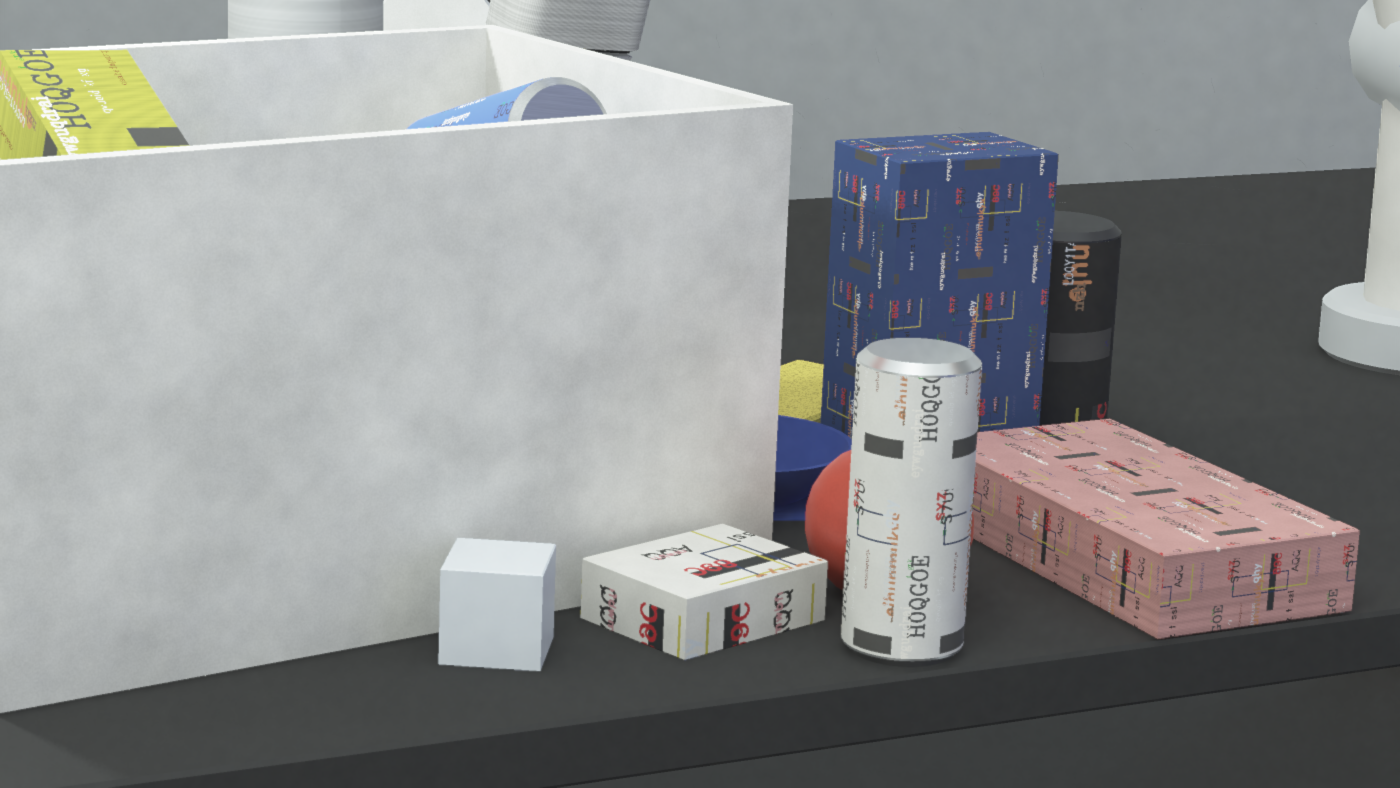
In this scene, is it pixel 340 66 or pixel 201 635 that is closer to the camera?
pixel 201 635

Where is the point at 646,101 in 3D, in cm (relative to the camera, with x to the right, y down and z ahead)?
(-2.5, -13.9, 142.7)

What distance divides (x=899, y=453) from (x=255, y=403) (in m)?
0.268

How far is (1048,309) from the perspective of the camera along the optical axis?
1.592 meters

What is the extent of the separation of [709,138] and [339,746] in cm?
32.6

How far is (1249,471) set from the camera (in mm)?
1603

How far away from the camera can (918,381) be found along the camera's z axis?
125.1cm

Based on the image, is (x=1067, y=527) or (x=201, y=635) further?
(x=1067, y=527)

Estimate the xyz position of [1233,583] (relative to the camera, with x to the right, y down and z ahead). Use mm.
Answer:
(238, 85, 1344)

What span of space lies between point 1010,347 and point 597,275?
0.306 meters

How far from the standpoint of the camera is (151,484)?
1.206m

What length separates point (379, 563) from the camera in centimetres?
127.8

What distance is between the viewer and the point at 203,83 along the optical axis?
4.775 feet

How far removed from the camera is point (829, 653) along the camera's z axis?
1.300 meters

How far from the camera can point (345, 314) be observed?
48.79 inches

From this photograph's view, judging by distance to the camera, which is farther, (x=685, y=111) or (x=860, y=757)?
(x=860, y=757)

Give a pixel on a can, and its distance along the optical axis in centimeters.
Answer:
(910,501), 126.5 centimeters

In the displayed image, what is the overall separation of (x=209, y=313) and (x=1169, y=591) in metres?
0.439
